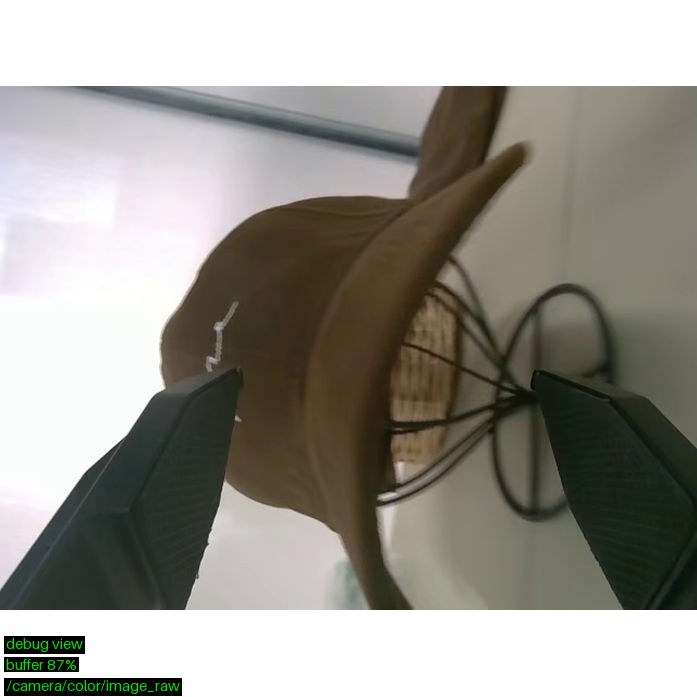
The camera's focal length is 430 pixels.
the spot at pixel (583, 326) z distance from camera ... 21.2 centimetres
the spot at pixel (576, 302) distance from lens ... 22.3 centimetres
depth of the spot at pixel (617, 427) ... 7.3 centimetres
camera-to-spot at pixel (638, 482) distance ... 6.8 centimetres
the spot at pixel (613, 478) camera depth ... 7.4 centimetres
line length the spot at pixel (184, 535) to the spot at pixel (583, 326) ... 20.7 centimetres
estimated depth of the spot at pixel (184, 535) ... 6.9 centimetres
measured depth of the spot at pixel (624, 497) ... 7.1 centimetres
